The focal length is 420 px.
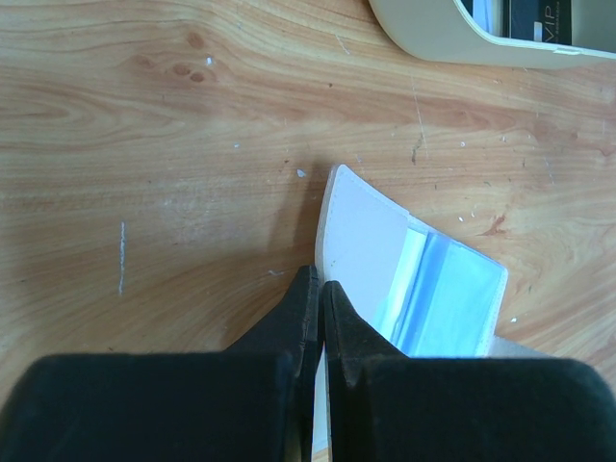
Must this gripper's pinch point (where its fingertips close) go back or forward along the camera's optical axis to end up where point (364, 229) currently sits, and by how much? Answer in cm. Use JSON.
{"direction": "forward", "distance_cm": 2.2}

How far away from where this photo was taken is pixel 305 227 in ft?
0.550

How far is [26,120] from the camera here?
0.372ft

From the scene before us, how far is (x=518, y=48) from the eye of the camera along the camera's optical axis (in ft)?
0.544

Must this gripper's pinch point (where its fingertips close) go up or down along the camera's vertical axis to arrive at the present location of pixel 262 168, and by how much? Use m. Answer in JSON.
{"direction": "up", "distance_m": 0.043}

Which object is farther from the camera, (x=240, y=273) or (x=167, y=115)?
(x=240, y=273)

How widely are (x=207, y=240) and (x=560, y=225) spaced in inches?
10.39

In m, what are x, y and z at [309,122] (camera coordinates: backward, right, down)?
(-0.163, 0.001, -0.042)

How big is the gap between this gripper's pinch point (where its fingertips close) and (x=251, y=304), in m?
0.030

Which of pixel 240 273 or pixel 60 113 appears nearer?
pixel 60 113

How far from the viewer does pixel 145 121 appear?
0.427 feet

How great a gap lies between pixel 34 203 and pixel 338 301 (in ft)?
0.288

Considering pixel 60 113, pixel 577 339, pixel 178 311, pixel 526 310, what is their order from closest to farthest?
pixel 60 113, pixel 178 311, pixel 526 310, pixel 577 339

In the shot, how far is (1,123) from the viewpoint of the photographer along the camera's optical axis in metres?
0.111

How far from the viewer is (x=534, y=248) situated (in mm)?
276

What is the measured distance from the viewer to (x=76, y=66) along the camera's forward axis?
0.118 meters

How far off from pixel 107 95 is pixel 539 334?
307mm

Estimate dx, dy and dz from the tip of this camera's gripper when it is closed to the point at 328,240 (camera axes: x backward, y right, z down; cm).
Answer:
(-1.0, 0.2, -1.6)

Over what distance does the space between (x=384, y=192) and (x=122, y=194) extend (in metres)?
0.111

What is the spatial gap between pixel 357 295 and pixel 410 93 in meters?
0.097

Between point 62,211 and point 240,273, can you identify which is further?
point 240,273

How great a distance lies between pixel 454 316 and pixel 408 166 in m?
0.082

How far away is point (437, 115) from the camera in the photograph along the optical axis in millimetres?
204

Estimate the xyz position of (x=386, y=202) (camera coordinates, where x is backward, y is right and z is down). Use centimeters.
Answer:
(-17.9, 3.4, -1.2)

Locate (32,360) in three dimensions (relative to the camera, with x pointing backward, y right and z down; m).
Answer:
(-0.120, -0.078, 0.037)

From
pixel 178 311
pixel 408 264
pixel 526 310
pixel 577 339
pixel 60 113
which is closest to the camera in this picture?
pixel 60 113

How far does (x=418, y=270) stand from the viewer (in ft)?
0.648
